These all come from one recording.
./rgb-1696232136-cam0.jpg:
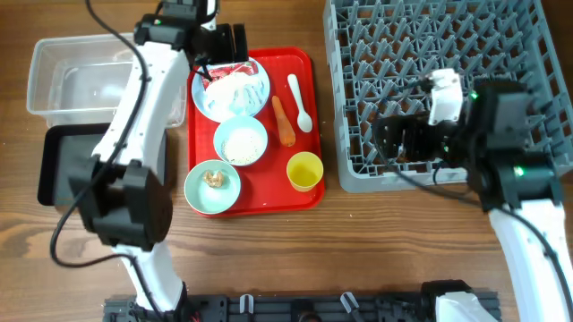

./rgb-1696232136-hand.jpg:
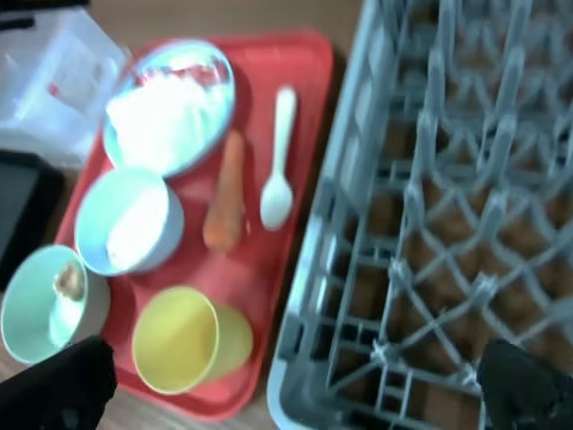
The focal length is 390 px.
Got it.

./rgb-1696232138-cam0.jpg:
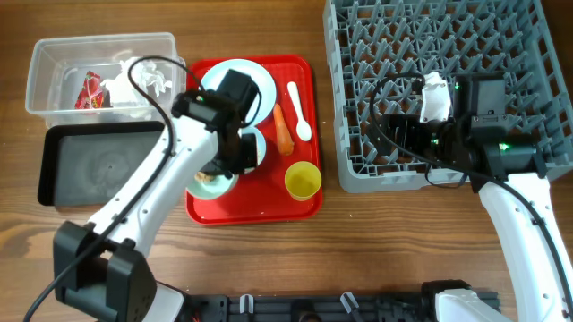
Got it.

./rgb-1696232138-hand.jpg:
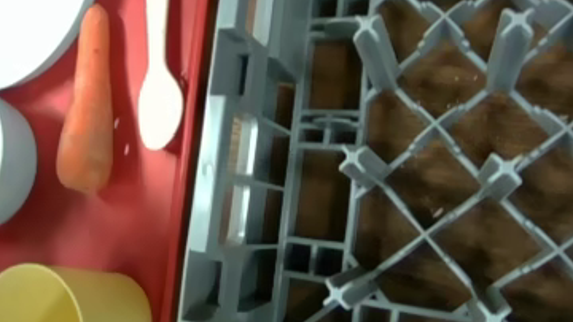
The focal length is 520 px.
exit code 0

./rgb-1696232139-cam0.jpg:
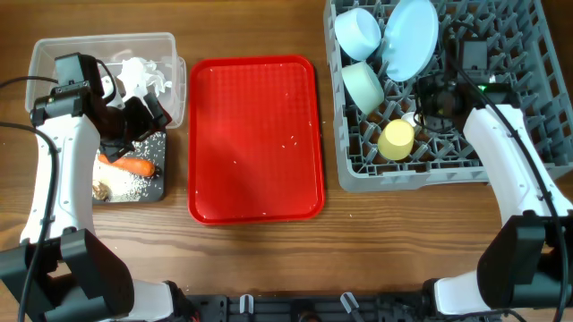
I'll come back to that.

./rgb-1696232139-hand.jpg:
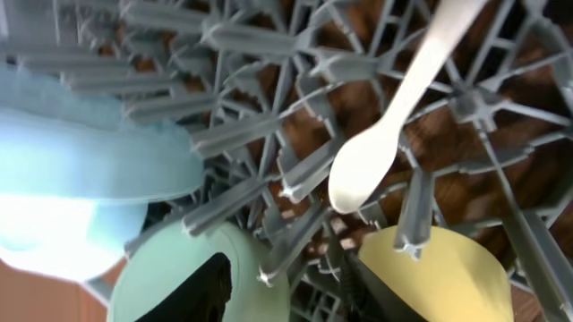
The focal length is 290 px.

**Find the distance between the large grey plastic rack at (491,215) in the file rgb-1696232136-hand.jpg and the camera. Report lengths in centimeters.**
24.9 cm or so.

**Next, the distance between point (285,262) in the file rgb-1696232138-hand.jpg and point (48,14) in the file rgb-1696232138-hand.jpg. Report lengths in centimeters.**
Best guess: 26.0 cm.

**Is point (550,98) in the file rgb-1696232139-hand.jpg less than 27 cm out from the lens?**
Yes

